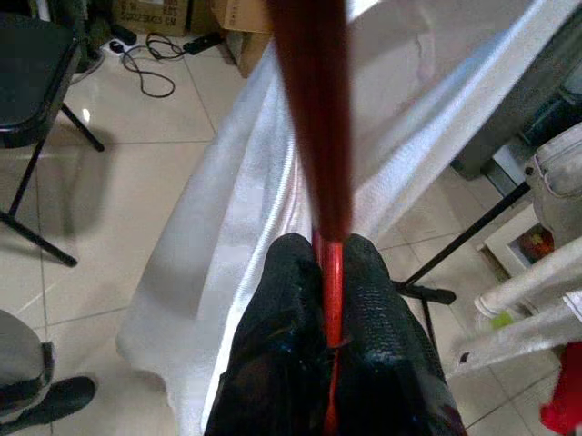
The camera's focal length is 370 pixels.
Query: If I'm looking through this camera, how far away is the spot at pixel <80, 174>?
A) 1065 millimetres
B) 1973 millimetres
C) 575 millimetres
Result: A) 1065 millimetres
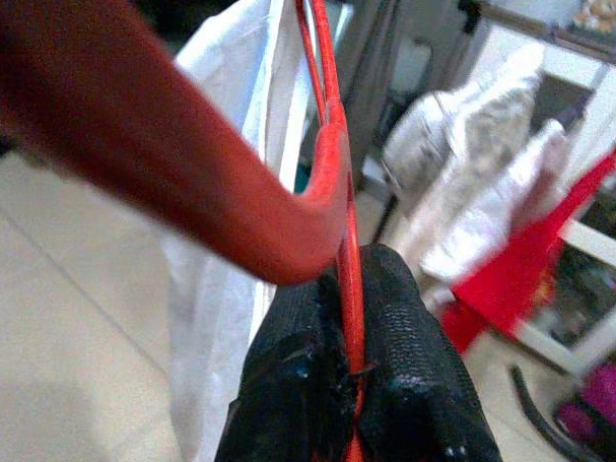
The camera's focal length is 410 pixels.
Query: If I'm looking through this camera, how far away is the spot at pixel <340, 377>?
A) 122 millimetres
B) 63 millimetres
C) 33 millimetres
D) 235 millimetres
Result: B) 63 millimetres
